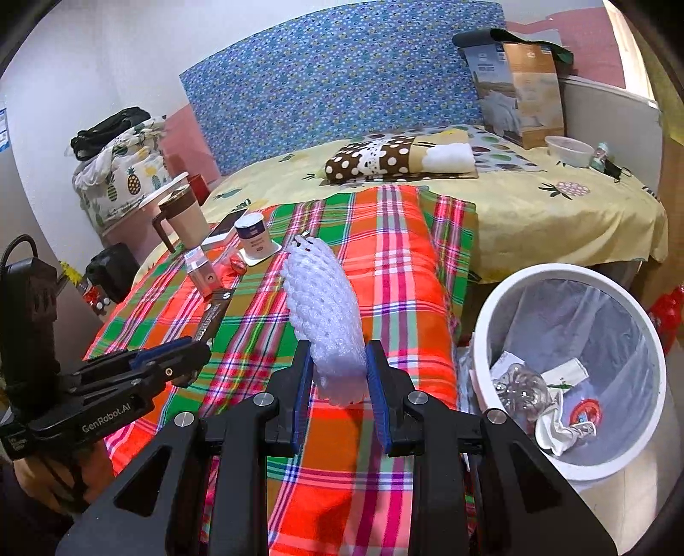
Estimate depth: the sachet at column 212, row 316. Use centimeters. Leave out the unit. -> 19.5
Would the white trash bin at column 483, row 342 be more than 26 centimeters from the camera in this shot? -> no
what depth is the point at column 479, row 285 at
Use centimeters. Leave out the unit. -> 60.7
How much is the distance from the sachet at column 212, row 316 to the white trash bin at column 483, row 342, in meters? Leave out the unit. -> 0.229
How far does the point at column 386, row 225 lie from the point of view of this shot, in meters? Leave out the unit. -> 0.369
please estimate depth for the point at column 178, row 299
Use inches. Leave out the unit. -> 15.1
